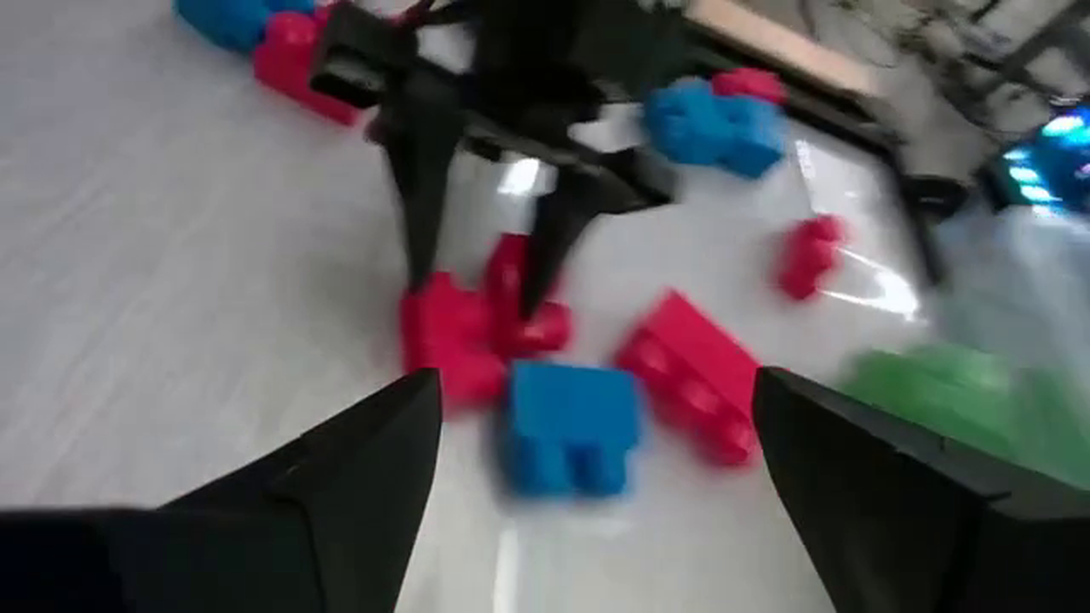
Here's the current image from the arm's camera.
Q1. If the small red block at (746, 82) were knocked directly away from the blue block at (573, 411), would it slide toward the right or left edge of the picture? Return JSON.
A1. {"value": "right"}

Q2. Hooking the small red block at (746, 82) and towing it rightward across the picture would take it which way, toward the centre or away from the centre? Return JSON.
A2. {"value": "away from the centre"}

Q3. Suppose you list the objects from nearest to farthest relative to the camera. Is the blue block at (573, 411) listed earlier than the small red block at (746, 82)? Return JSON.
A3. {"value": "yes"}

